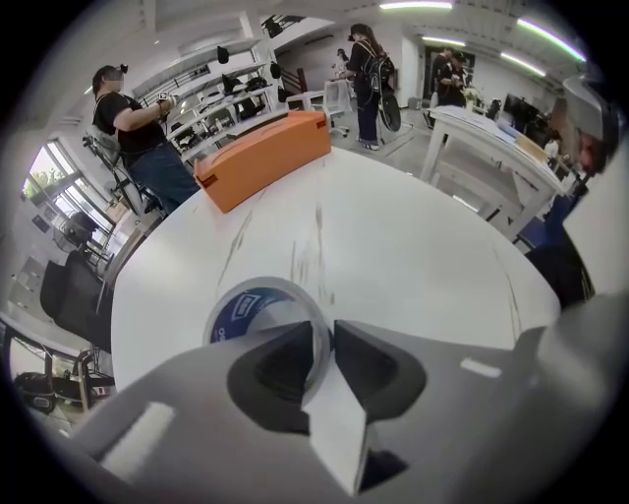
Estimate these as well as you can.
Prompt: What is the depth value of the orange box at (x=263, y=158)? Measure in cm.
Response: Roughly 21.1 centimetres from the viewpoint.

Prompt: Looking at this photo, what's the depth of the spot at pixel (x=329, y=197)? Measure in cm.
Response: The spot at pixel (x=329, y=197) sits about 20.2 centimetres away.

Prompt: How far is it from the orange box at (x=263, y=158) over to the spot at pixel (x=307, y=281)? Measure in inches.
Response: I'd say 8.1 inches.

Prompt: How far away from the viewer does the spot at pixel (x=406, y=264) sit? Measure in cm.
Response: Depth: 13.5 centimetres.

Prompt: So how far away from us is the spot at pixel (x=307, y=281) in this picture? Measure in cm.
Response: It's roughly 14.4 centimetres from the lens.

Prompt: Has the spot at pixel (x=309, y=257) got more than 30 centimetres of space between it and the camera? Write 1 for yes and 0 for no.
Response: 0

